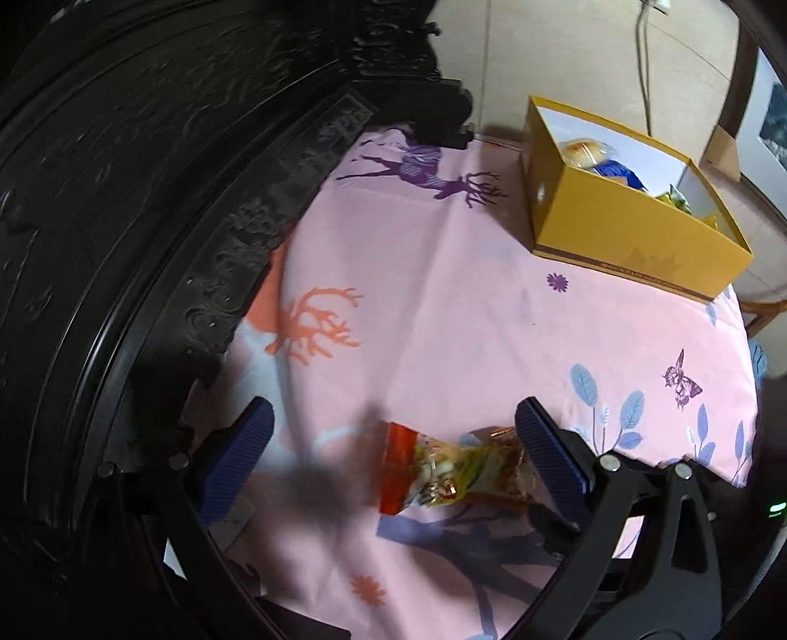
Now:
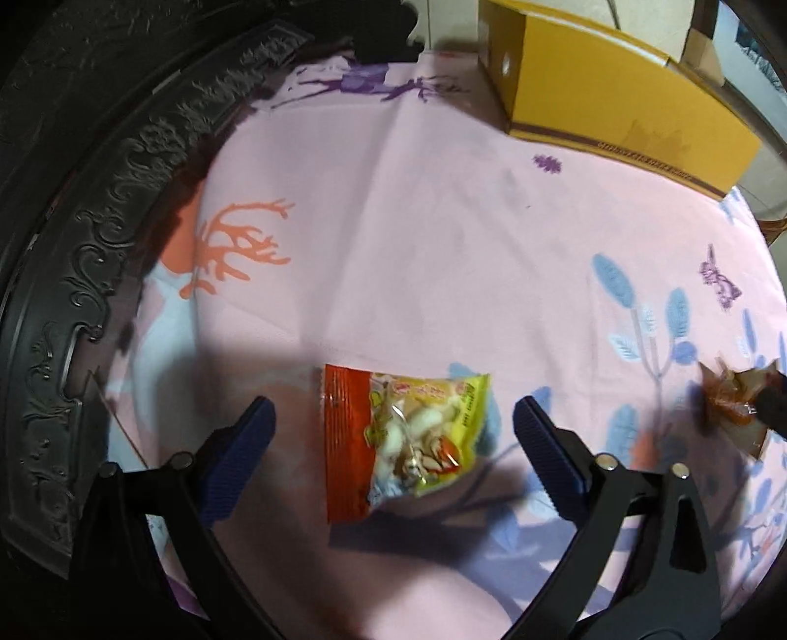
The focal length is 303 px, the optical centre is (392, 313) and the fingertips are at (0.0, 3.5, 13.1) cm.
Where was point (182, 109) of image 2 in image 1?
[273, 190]
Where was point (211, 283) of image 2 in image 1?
[304, 357]
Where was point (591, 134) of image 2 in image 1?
[597, 257]
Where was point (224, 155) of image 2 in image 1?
[301, 231]
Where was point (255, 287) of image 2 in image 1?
[336, 363]
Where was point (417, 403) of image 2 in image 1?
[442, 456]
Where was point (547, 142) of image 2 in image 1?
[561, 260]
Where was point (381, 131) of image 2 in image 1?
[433, 236]
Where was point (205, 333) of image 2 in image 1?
[299, 395]
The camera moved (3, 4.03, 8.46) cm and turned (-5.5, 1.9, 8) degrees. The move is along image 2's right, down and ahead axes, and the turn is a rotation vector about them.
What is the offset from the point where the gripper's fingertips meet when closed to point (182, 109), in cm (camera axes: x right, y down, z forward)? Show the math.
Match in image 1: (273, 190)
Lens distortion: too large to triangulate
Depth ≈ 15.7 cm
Right of the camera ≈ -17.0 cm
Down from the camera ≈ -16.5 cm
From the fingertips = (right, down, depth) - fingertips = (-17.0, -16.5, 15.7) - (0.0, 3.5, 13.1) = (-17.0, -20.0, 2.6) cm
Is that point where the fingertips would close? no
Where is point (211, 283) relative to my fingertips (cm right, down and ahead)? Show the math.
Match in image 1: (304, 357)
Lens distortion: too large to triangulate
Depth ≈ 15.4 cm
Right of the camera ≈ -10.7 cm
Down from the camera ≈ -1.7 cm
From the fingertips = (right, down, depth) - fingertips = (-10.7, -1.7, 15.4) - (0.0, 3.5, 13.1) = (-10.7, -5.2, 2.3) cm
Is that point where the fingertips would close? no
